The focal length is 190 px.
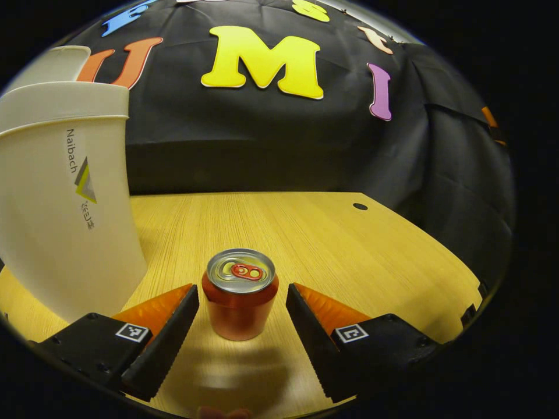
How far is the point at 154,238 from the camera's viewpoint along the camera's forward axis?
29.1cm

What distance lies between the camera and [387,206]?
0.744 metres

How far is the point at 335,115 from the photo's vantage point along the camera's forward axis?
1.572 feet

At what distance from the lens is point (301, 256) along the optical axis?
1.007 ft

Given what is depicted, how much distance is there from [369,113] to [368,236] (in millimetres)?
471

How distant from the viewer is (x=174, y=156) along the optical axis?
1.319 feet

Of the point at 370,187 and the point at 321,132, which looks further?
the point at 370,187

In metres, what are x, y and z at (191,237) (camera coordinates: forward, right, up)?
(0.315, -0.163, -0.060)

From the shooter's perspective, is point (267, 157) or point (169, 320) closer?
point (169, 320)

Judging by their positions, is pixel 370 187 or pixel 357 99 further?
pixel 370 187

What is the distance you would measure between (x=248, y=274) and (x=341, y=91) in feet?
1.998

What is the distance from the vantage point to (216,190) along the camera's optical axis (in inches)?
20.18

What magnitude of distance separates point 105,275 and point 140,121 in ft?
1.368

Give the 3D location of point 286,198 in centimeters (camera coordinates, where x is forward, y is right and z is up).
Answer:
(54.2, 2.0, 3.6)

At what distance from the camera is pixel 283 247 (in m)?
0.325

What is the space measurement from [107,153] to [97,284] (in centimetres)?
16.0

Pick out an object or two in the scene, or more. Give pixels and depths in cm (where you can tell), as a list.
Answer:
- wooden desk (318, 233): 38.9 cm
- red pop can (240, 294): 11.1 cm
- white garbage bin (56, 198)

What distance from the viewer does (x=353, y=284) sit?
9.98 inches
